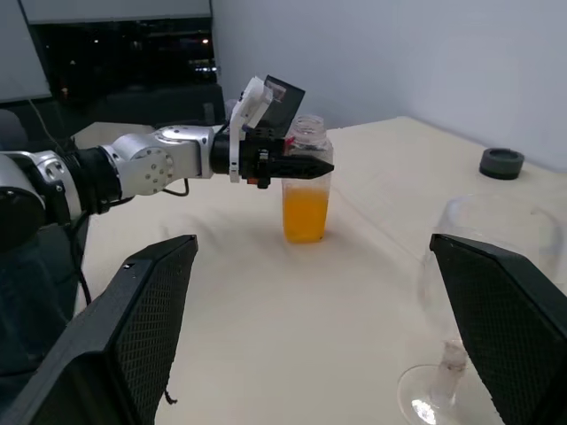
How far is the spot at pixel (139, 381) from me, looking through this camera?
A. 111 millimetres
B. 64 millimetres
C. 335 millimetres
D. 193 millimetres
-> B. 64 millimetres
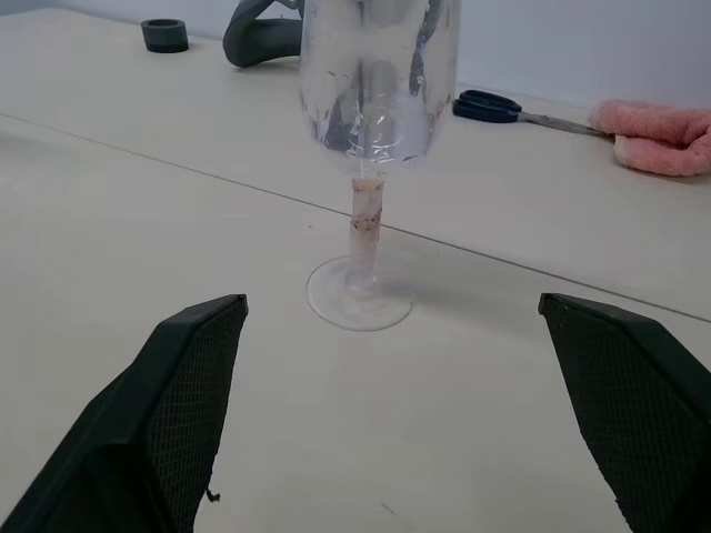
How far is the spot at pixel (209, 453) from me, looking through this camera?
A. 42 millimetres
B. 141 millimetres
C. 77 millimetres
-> C. 77 millimetres
